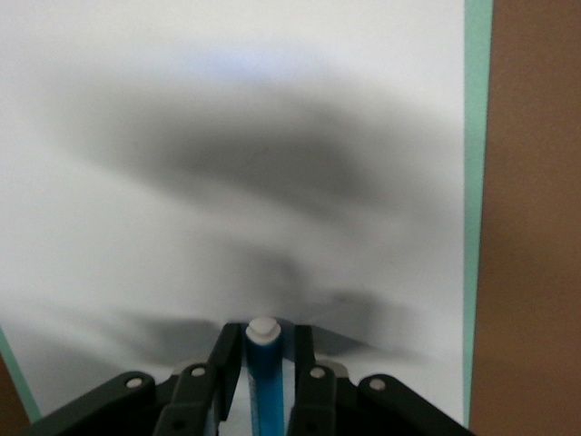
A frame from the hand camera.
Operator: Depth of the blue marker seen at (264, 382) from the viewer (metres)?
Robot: 0.153
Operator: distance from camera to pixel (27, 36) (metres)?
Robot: 0.125
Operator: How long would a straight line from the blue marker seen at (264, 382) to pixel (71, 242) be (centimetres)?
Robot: 10.3
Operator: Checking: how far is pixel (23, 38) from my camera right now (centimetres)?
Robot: 12.5
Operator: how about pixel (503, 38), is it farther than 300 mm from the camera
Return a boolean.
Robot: false
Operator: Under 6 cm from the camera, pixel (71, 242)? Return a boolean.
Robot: false
